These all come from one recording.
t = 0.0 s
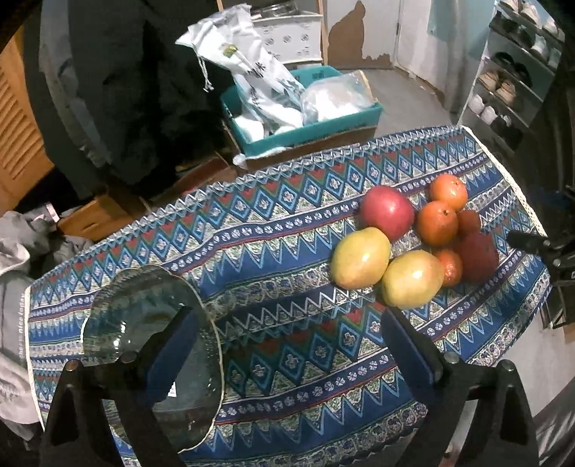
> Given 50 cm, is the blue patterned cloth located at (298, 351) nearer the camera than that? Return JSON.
{"estimate": true}
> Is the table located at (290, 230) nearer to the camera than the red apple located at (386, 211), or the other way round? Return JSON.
{"estimate": "red apple"}
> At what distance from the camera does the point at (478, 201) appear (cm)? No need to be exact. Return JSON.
{"estimate_cm": 32}
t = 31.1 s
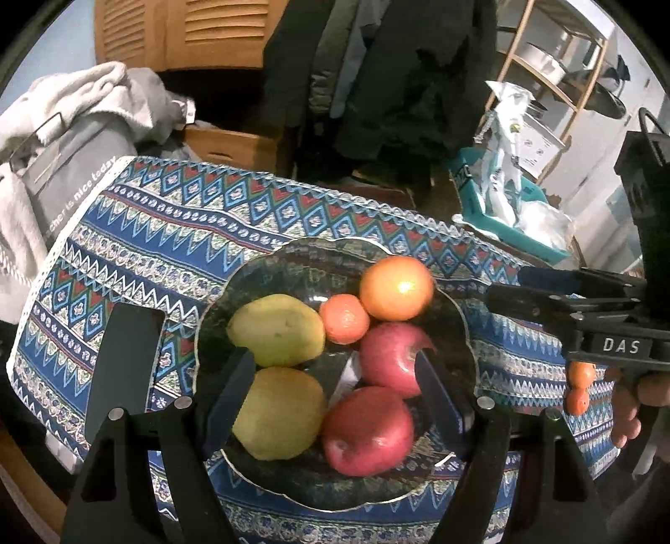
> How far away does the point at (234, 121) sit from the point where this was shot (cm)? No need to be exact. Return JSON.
{"estimate_cm": 64}
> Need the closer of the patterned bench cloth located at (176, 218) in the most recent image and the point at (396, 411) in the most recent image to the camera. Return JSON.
{"estimate": "point at (396, 411) in the most recent image"}
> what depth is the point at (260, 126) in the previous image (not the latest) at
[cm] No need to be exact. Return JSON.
{"estimate_cm": 49}
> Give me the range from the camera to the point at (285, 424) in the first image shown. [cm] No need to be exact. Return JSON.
{"estimate_cm": 17}
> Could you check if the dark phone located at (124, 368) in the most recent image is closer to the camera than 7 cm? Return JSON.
{"estimate": false}
